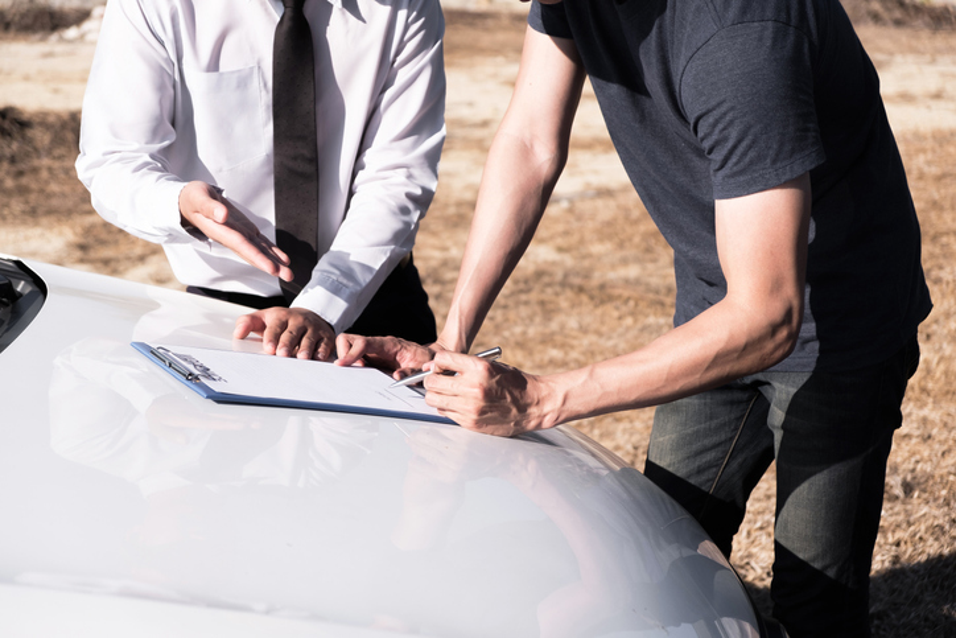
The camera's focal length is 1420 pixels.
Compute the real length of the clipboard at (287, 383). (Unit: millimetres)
360 mm
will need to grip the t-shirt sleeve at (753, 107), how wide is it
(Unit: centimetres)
16.1 cm
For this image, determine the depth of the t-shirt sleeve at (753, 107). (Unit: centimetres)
133.5 cm
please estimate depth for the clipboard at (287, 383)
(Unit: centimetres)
153.7 cm
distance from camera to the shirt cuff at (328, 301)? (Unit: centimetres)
190.6 cm
